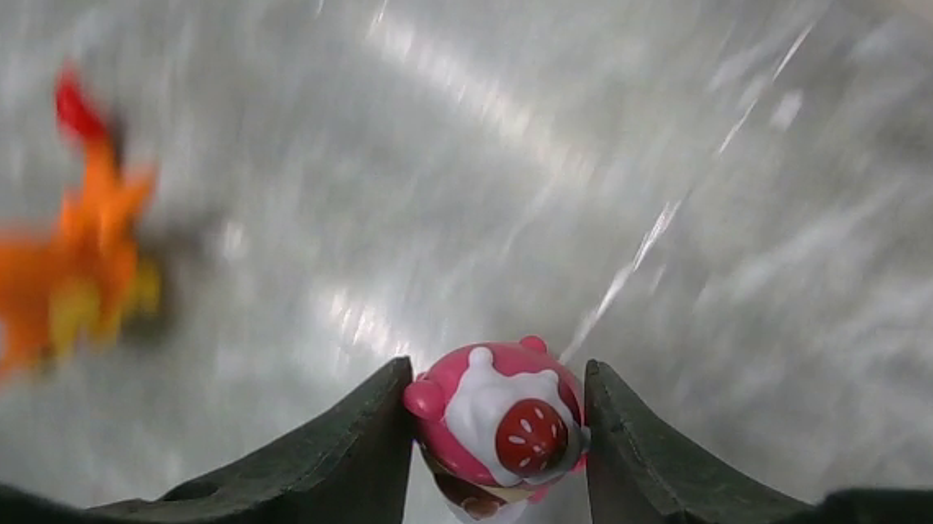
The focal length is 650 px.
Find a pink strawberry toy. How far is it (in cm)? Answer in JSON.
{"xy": [496, 406], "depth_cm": 11.8}
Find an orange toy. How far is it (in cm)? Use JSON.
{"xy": [63, 285], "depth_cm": 16.5}
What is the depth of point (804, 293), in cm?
18.5
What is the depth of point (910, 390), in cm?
18.3
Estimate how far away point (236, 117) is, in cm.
20.0
